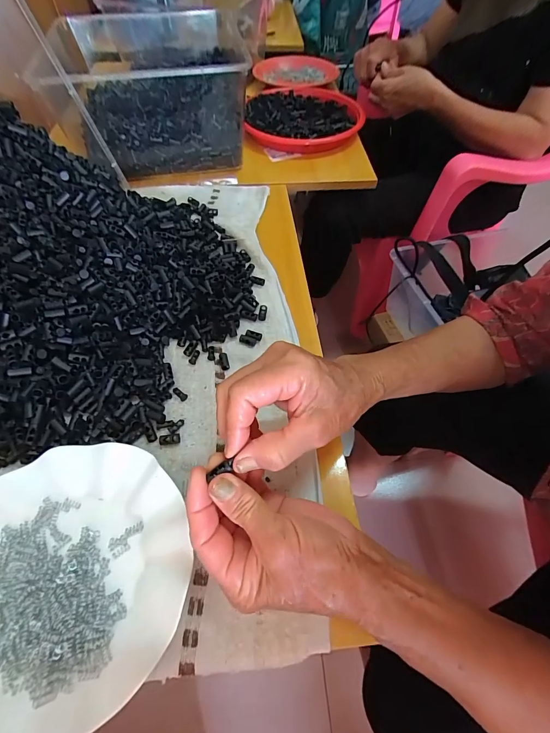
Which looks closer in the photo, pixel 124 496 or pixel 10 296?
pixel 124 496

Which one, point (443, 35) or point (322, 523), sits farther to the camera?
point (443, 35)

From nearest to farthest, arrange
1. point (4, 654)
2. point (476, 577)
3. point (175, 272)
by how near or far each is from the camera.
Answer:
1. point (4, 654)
2. point (175, 272)
3. point (476, 577)

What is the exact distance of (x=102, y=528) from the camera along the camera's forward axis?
27.3 cm

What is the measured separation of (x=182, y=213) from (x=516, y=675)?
0.56 metres

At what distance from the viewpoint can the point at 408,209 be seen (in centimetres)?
72.2

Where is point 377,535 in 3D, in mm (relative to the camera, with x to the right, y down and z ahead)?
(228, 376, 744)

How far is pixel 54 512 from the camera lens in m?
0.28

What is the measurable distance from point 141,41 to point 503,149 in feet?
2.55

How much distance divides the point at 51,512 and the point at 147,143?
20.51 inches

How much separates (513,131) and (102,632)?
3.009 ft

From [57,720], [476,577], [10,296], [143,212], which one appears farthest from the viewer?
[476,577]

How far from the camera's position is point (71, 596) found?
24.3 centimetres

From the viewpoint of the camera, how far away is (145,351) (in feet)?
1.17

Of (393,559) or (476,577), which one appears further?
(476,577)

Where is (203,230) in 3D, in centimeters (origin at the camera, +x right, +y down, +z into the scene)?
(-9.9, -18.9, 46.6)

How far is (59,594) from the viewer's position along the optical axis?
244 mm

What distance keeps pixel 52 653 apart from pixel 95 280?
31.5 centimetres

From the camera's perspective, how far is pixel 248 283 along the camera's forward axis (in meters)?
0.42

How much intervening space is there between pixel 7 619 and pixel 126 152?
0.58 metres

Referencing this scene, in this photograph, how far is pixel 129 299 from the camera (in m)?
0.36

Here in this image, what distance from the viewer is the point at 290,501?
0.26m

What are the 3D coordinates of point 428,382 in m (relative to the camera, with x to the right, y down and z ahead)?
(0.142, 0.015, 0.311)
